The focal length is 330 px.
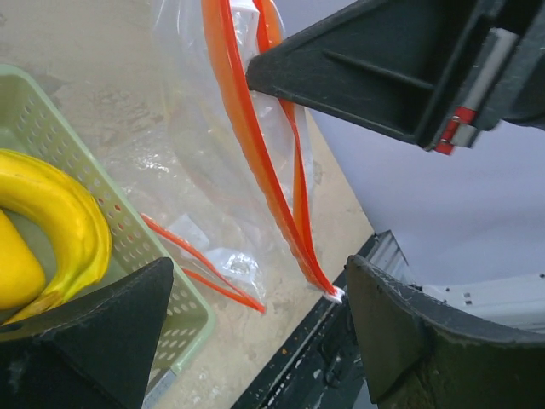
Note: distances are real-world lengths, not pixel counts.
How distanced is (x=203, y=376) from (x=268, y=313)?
12.9cm

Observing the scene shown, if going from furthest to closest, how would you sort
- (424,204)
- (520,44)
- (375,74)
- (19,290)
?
(424,204)
(19,290)
(375,74)
(520,44)

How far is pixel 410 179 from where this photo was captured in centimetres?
72.2

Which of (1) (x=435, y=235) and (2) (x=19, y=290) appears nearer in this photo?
(2) (x=19, y=290)

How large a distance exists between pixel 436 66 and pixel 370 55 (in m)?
0.028

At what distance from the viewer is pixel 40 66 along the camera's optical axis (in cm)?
37.4

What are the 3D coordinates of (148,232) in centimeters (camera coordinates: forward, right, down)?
(30.8, -12.0, 2.3)

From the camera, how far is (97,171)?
29.7 cm

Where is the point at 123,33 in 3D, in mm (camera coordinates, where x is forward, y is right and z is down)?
(469, -220, -249)

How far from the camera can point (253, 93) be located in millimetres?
151

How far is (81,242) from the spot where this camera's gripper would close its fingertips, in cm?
20.8

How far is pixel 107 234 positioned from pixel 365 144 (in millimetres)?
589

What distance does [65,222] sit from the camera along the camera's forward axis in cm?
27.8

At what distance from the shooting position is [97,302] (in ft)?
0.295

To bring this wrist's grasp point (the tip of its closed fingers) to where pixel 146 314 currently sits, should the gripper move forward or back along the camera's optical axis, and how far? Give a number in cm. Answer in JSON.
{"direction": "back", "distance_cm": 3.2}

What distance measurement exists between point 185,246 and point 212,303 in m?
0.085

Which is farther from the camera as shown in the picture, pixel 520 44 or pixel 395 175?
pixel 395 175

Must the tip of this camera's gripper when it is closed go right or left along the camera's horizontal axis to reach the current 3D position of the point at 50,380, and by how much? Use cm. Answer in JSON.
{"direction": "left", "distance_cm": 3.8}

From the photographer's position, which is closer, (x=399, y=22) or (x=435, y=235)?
(x=399, y=22)

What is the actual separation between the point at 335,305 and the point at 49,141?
48.0cm

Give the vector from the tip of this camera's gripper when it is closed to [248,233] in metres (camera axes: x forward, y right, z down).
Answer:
(0.350, -0.035, 0.014)

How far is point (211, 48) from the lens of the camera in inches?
5.04

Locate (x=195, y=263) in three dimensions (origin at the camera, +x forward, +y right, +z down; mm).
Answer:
(406, -100, 69)

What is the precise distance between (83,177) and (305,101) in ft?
0.826

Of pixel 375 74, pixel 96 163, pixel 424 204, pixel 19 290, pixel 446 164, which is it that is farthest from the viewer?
pixel 424 204

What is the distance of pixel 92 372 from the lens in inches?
3.21

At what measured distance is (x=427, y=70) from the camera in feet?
0.458
